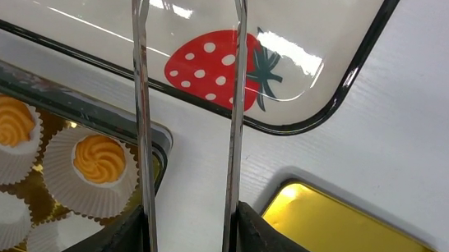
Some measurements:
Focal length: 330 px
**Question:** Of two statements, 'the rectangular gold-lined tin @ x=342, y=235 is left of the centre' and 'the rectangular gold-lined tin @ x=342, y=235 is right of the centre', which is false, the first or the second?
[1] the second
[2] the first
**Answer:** 2

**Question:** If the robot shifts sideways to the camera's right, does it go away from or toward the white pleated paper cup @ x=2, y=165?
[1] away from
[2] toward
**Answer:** 1

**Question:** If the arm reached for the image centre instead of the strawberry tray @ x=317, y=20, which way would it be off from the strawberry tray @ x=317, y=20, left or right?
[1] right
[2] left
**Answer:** 2

